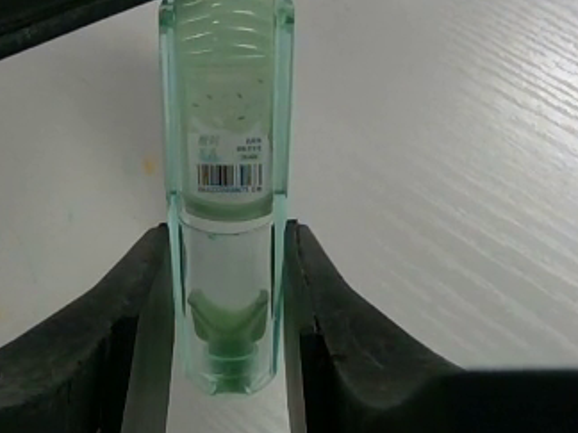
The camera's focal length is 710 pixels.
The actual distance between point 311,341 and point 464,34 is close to 147 millimetres.
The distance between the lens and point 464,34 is 208 millimetres.
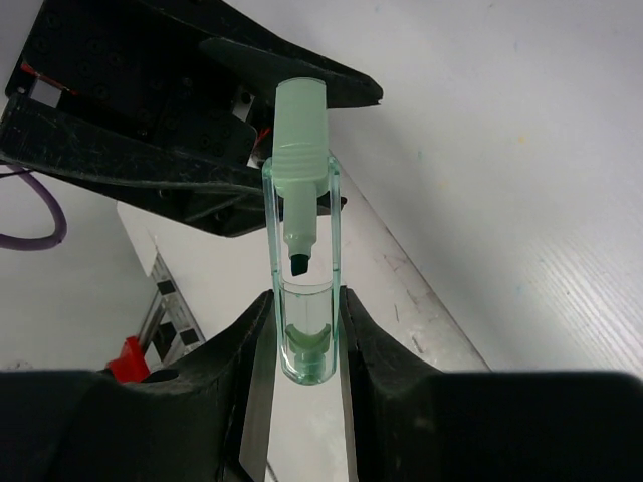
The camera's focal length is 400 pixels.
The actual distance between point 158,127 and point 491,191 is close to 245 millimetres.
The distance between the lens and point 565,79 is 259 millimetres.
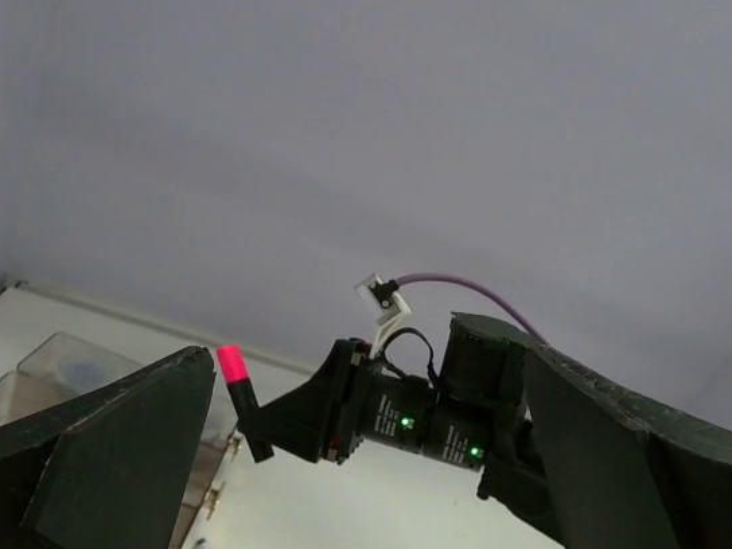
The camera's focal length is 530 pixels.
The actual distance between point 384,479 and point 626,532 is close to 657 millimetres.
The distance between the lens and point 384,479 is 698 millimetres.
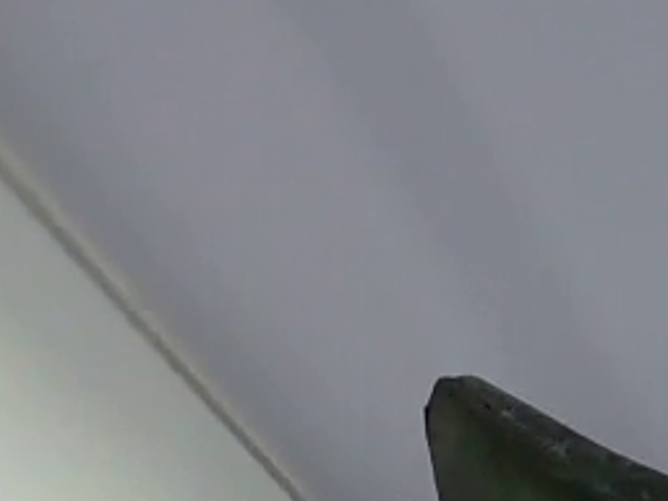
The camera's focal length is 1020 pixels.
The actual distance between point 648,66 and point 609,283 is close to 186 millimetres.
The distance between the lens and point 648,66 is 676 millimetres.
